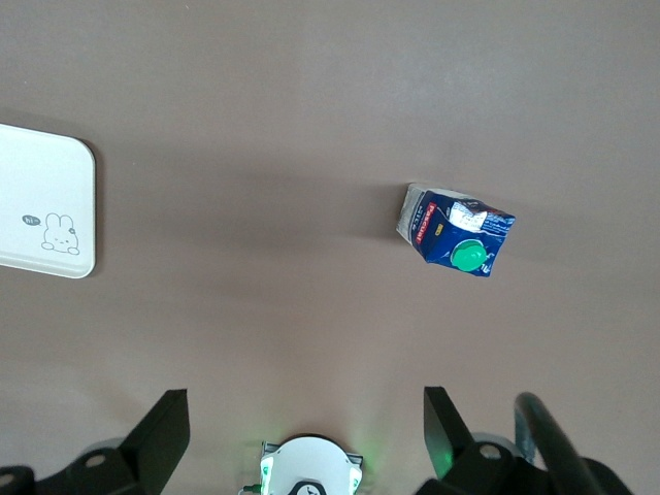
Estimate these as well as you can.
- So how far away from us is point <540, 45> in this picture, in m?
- 0.504 m.
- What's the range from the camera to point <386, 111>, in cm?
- 53.9 cm.
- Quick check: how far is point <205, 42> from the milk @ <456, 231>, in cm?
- 40.8 cm.
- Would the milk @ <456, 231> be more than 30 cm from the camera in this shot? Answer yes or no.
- Yes.
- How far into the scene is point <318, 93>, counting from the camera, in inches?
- 21.1 in.
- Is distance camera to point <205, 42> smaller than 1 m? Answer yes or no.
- Yes.
